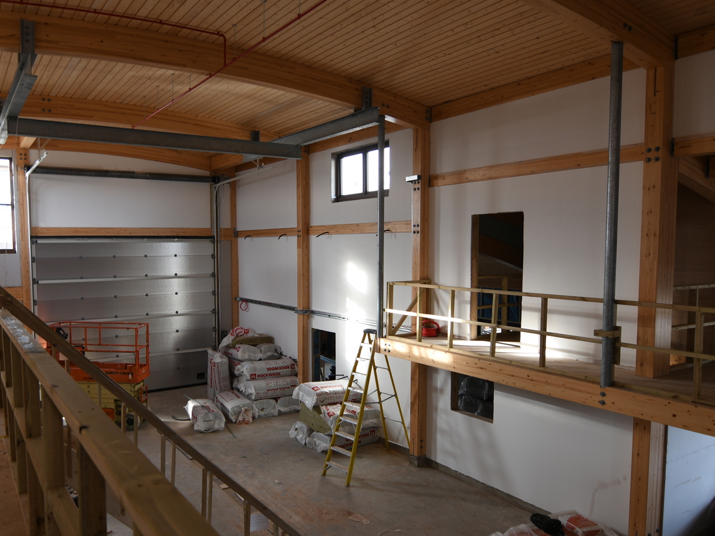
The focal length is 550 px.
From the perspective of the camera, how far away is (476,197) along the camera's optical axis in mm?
8299

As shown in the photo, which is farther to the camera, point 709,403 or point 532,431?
point 532,431

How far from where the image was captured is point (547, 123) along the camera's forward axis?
7.44m

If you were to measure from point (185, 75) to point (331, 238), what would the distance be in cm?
467

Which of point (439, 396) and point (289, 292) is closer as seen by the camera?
point (439, 396)

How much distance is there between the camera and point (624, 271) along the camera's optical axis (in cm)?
656

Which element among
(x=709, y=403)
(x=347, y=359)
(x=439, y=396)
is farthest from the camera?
(x=347, y=359)

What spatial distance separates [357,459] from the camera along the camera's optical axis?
9.20 meters

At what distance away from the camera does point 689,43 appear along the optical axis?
6.14 meters

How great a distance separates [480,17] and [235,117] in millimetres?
5281

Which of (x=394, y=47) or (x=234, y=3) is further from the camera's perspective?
(x=394, y=47)

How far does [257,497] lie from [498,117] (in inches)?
251

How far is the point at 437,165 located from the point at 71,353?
7.34 metres

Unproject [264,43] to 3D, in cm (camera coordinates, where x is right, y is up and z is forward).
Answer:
(-108, 253, 627)

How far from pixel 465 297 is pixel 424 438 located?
2.42m

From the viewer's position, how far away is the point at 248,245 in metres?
14.0

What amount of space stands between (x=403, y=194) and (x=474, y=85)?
2.26 meters

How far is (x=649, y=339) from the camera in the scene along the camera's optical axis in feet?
20.2

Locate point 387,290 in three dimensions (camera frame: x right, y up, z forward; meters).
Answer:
(0.45, -0.37, 9.02)

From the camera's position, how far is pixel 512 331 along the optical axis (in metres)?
9.34

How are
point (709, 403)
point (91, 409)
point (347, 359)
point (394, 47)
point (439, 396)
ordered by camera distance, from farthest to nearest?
1. point (347, 359)
2. point (439, 396)
3. point (394, 47)
4. point (709, 403)
5. point (91, 409)

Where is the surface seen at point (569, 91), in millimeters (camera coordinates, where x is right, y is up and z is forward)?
(2528, 2131, 7173)

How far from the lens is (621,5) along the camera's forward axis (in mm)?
5481
